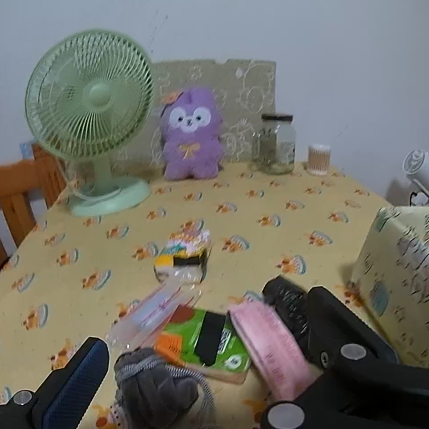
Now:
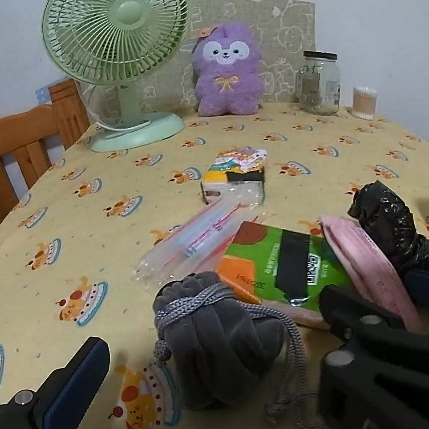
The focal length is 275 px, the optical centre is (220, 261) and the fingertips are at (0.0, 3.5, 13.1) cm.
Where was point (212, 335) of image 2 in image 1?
[147, 388]
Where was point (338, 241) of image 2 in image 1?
[240, 324]
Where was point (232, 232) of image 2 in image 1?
[171, 312]
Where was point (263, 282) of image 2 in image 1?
[187, 351]
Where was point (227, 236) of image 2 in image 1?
[168, 315]
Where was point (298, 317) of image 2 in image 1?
[210, 374]
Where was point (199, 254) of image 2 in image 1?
[147, 329]
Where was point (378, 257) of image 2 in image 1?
[273, 335]
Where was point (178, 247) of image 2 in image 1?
[134, 323]
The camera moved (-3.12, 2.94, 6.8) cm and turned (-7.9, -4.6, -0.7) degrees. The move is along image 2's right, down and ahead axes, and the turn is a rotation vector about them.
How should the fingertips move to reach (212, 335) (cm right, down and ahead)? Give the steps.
In image 1: (147, 388)
Lens distortion: too large to triangulate
Depth by eye ~ 10.5 cm
Right of the camera = (x - centre x) * depth / focal length = (212 - 220) * 10.5 / 275 = -0.3 cm
Down from the camera = (y - centre y) * depth / focal length = (335 - 261) * 10.5 / 275 = 2.8 cm
Offset = (right, down, depth) - fingertips = (-0.3, 2.8, 10.5) - (0.0, 3.5, 13.1) = (-0.3, -0.7, -2.6) cm
Between the fingers? maybe
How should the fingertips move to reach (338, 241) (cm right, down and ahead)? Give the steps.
In image 1: (240, 324)
Lens distortion: too large to triangulate
Depth by eye ~ 13.3 cm
Right of the camera ~ 6.1 cm
Down from the camera ~ -1.1 cm
Offset = (right, down, depth) - fingertips = (6.1, -1.1, 13.3) - (0.0, 3.5, 13.1) = (6.1, -4.6, 0.2) cm
Between the fingers? no
